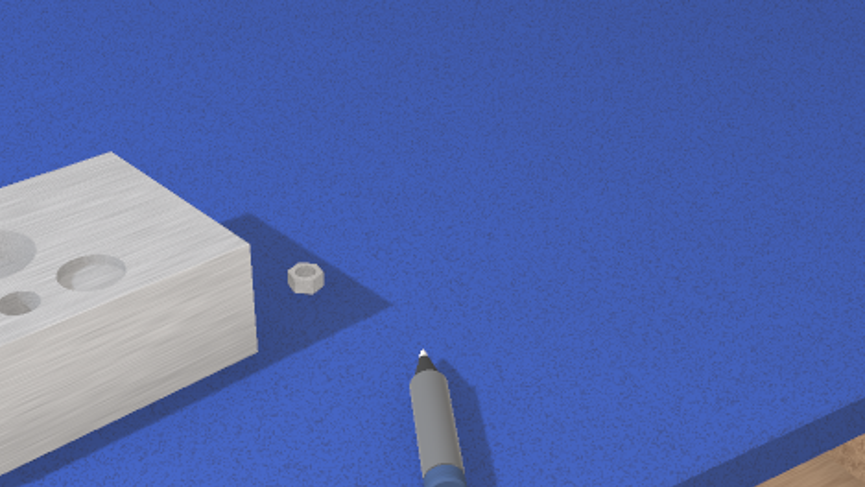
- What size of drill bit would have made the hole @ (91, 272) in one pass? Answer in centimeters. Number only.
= 3
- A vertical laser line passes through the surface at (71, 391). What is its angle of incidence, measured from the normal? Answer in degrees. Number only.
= 90
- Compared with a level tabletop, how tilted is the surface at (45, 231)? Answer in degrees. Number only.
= 0
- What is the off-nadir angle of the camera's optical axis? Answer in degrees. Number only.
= 59
